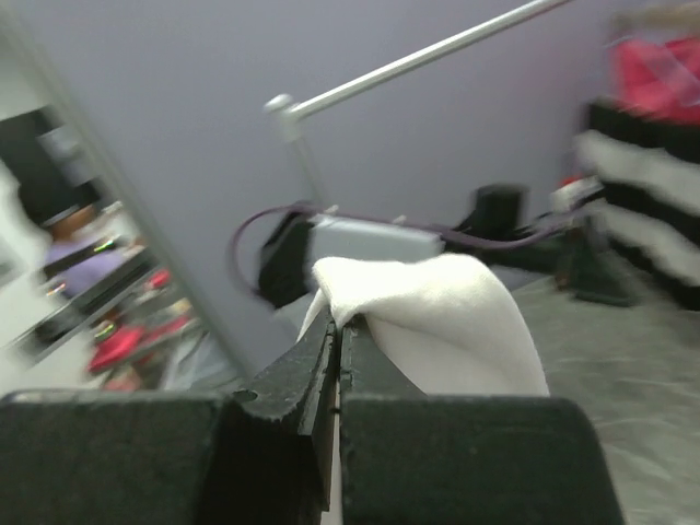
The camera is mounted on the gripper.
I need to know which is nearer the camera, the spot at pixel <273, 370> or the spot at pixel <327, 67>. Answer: The spot at pixel <273, 370>
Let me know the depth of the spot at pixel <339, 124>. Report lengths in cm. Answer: 80 cm
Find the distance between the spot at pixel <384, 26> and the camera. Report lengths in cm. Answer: 73 cm
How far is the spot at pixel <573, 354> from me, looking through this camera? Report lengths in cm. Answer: 74 cm
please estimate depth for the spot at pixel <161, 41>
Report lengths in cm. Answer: 71 cm
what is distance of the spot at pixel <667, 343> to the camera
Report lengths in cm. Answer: 68 cm
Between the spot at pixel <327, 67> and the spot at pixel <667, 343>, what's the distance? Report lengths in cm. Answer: 73 cm
